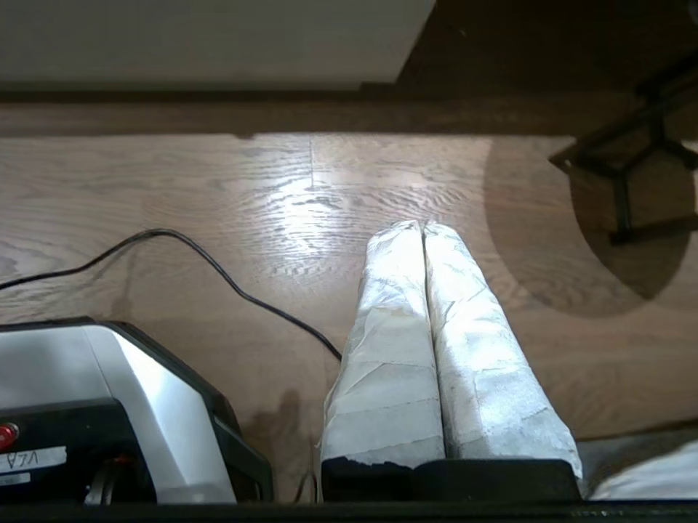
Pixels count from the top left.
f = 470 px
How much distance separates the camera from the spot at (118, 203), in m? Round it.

Maybe 0.85 meters.

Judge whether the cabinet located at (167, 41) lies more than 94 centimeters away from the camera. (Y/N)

N.

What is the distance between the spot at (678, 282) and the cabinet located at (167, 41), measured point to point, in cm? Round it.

About 111 centimeters, straight-line.

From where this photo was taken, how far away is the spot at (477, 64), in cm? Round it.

It's about 95 centimeters away.

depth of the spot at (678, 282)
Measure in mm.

Estimated at 1007 millimeters.

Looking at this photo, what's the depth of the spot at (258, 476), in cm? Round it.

Looks like 63 centimeters.

